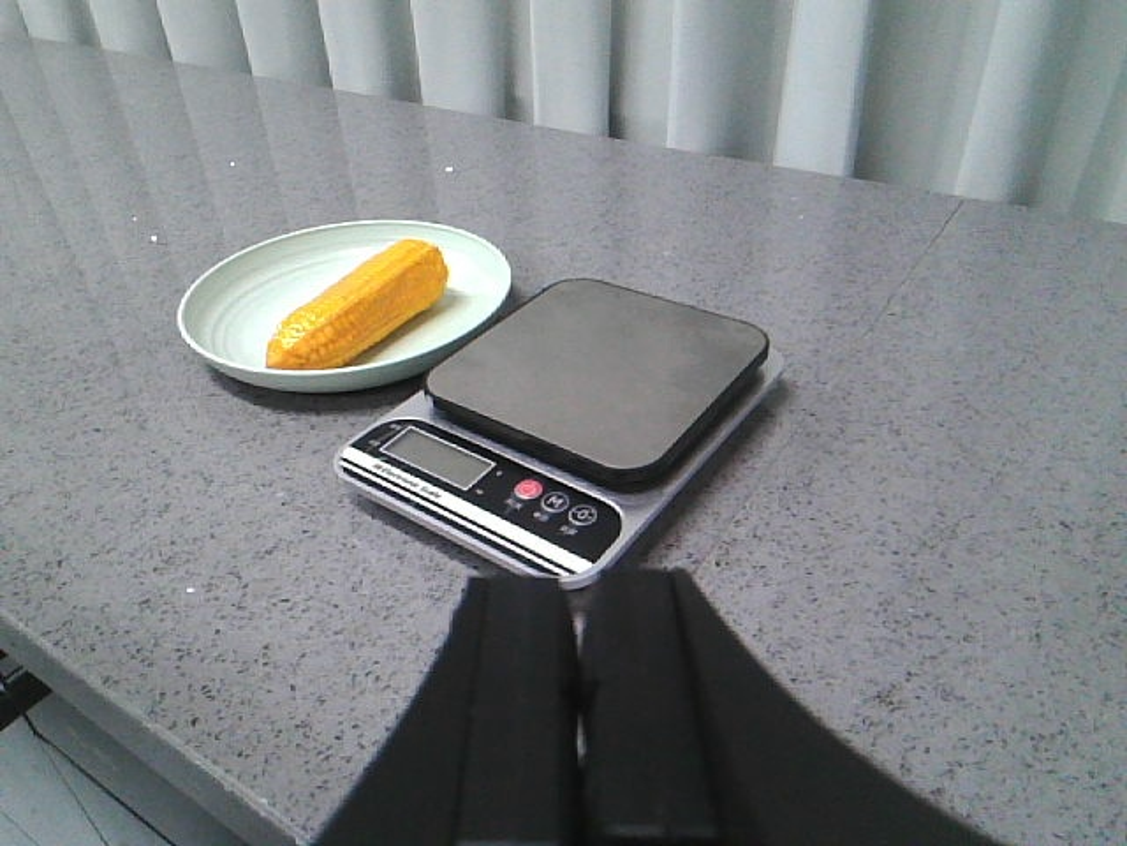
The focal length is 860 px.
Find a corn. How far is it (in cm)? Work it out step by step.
Pixel: (400, 281)
Edge pixels: (335, 282), (376, 341)
Apparent size = sqrt((376 - 335)**2 + (341 - 282)**2) = 72 px
Real size ~ 4.3 cm
Depth = focal length * real size / apparent size = 860 * 4.3 / 72 = 51.4 cm
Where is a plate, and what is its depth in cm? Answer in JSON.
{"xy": [236, 304], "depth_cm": 56.7}
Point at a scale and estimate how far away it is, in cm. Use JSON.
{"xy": [541, 448], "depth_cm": 39.4}
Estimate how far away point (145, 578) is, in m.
0.376
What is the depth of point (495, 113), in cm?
89.8
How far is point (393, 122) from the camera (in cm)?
87.8
